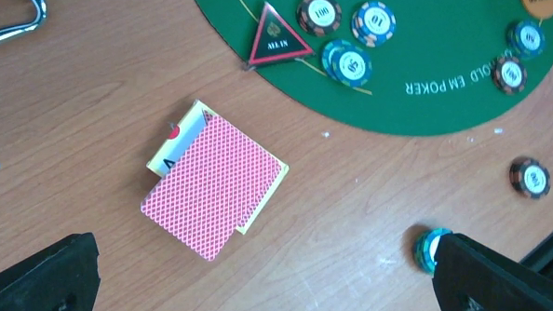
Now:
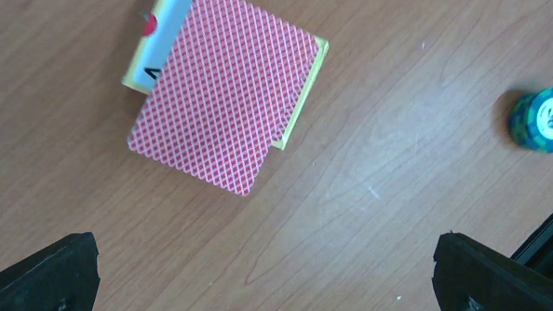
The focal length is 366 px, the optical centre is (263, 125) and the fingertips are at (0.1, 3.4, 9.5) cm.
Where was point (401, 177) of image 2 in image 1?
[328, 275]
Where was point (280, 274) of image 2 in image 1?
out of view
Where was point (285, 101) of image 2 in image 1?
[251, 200]
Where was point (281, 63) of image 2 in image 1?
[254, 174]
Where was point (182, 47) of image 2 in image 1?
[192, 151]
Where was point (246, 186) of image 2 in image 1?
[212, 254]
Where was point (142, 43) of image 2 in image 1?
[167, 142]
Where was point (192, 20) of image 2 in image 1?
[202, 136]
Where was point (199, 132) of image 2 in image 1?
[190, 209]
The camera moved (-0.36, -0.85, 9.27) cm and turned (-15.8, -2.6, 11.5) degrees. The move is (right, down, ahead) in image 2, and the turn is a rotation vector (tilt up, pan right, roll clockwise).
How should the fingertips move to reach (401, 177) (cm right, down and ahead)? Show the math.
Match in image 1: (328, 275)
Lens distortion: small
With the camera's turn undone = (328, 275) rotated by (15.8, 2.6, -11.5) degrees = (358, 152)
Parallax in x = 358 − 401 = -43 px
Pixels from centre = 358 − 263 = 95 px
Depth = (focal length × move right − pixels from centre × move ahead) ÷ parallax = (366 × (-0.36) − 95 × 9.27) ÷ (-43) = (-131.76 − 880.65) ÷ (-43) = -1012.41 ÷ (-43) = 23.5 cm
Right of the camera = (x − centre x) × depth ÷ focal length = (401 − 263) × 23.5 ÷ 366 = 8.9 cm
Down from the camera = (y − centre y) × depth ÷ focal length = (177 − 125) × 23.5 ÷ 366 = 3.3 cm
From the fingertips = (right, down, depth) − fingertips = (8.9, 3.3, 23.5) − (0.1, 3.4, 9.5) = (8.8, -0.1, 14.0) cm
Between the fingers? no
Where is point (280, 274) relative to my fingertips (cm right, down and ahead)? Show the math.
Match in image 1: out of view, so can't triangulate
Depth by eye ≈ 22.2 cm
Right of the camera = (x − centre x) × depth ÷ focal length = (280 − 263) × 22.2 ÷ 366 = 1.0 cm
Down from the camera = (y − centre y) × depth ÷ focal length = (274 − 125) × 22.2 ÷ 366 = 9.0 cm
From the fingertips = (right, down, depth) − fingertips = (1.0, 9.0, 22.2) − (0.1, 3.4, 9.5) = (0.9, 5.6, 12.7) cm
Between the fingers? no
